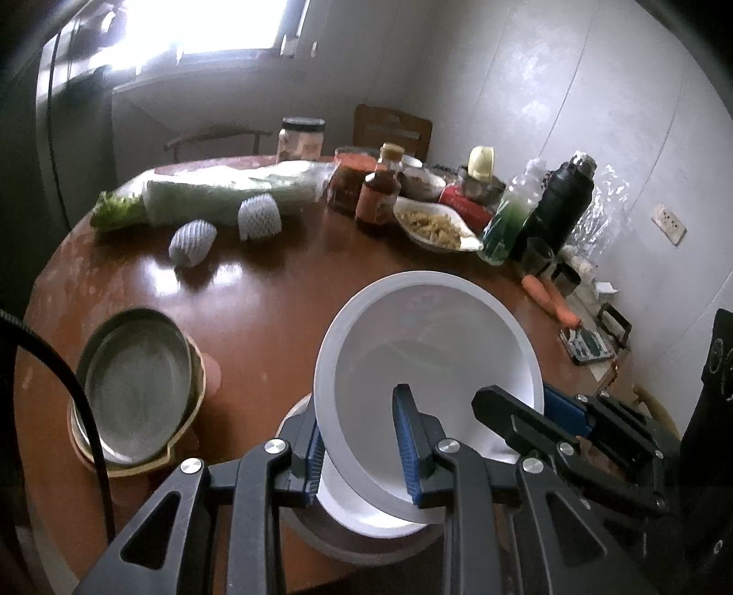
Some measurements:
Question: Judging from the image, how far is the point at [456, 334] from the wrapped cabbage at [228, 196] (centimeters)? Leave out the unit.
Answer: 35.7

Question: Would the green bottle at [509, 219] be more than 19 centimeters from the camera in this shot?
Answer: Yes

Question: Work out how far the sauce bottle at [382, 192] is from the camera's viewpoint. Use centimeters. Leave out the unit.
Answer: 41.0

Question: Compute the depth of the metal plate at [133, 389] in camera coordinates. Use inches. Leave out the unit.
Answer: 6.9

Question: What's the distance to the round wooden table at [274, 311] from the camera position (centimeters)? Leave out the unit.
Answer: 30.8

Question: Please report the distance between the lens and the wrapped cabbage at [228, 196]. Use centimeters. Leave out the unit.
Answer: 33.8

